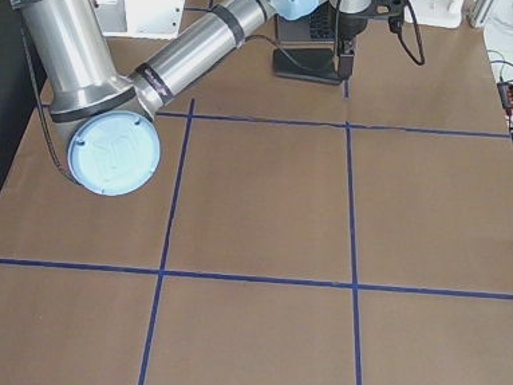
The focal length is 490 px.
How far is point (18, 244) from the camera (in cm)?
105.8
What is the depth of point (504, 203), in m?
1.11
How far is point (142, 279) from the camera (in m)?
1.01
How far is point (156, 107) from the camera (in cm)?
81.9
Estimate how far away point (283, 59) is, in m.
1.35
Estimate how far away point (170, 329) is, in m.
0.96
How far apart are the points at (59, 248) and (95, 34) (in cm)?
60.3
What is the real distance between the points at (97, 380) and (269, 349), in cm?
32.3
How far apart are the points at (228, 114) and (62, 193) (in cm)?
43.5
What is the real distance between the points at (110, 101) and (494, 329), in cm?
83.9
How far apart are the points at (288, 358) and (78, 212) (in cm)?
54.7
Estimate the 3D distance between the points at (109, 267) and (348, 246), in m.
0.51
